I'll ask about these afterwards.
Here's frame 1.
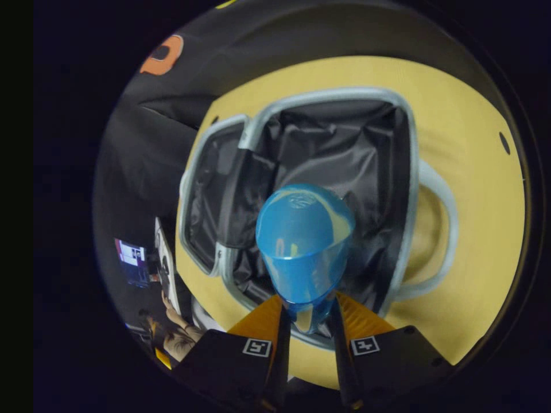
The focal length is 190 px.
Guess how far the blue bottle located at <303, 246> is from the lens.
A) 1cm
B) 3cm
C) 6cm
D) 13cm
C) 6cm
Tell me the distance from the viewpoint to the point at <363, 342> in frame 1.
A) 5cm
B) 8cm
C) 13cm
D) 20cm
A) 5cm
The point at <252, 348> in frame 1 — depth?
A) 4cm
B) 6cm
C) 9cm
B) 6cm
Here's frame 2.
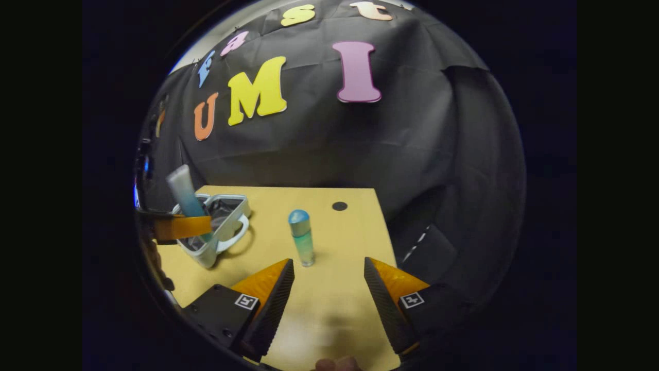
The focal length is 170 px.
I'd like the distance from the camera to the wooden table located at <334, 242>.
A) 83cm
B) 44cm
B) 44cm
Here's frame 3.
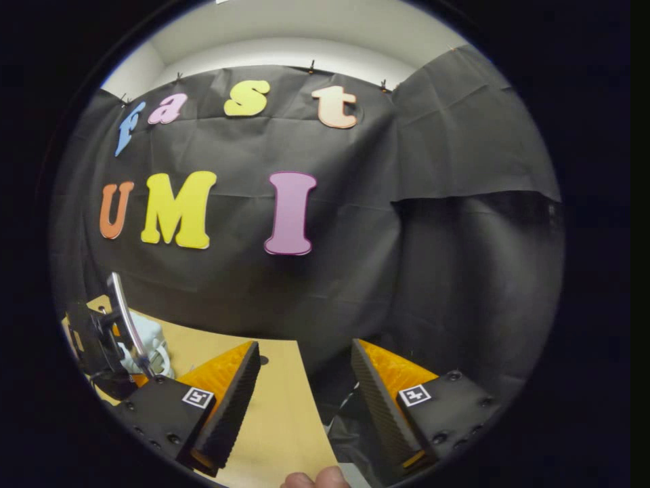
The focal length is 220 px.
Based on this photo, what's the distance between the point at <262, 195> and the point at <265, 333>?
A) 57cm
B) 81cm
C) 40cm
A) 57cm
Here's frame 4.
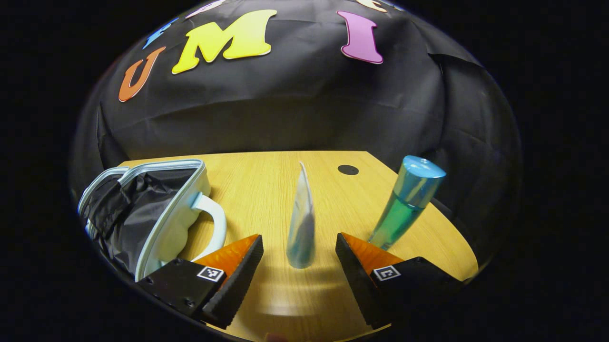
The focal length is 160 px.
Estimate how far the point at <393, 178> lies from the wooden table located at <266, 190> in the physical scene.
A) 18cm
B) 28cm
B) 28cm
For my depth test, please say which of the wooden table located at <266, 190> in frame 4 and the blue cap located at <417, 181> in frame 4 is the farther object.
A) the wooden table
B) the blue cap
A) the wooden table
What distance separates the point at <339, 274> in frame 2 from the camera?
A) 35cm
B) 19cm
A) 35cm
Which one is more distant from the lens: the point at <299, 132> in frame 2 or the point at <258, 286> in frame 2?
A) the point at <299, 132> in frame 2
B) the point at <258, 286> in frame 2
A) the point at <299, 132> in frame 2
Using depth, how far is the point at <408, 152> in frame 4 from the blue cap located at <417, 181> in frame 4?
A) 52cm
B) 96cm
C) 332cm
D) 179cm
A) 52cm
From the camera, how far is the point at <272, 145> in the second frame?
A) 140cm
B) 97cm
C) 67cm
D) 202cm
C) 67cm
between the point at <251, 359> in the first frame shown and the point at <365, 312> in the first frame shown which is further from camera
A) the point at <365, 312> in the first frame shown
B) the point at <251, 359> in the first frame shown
A) the point at <365, 312> in the first frame shown
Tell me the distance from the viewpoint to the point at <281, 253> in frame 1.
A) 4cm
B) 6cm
B) 6cm
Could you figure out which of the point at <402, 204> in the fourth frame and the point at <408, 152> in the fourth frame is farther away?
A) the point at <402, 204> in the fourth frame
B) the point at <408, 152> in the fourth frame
B) the point at <408, 152> in the fourth frame
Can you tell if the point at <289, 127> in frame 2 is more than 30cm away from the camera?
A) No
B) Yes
B) Yes
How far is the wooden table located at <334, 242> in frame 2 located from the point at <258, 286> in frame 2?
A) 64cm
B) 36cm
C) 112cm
B) 36cm
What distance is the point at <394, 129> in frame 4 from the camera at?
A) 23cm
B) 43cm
B) 43cm
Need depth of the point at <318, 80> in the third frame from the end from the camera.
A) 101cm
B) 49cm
B) 49cm
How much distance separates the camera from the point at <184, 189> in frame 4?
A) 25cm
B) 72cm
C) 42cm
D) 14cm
D) 14cm
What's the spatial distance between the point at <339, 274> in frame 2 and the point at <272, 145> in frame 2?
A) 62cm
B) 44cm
A) 62cm
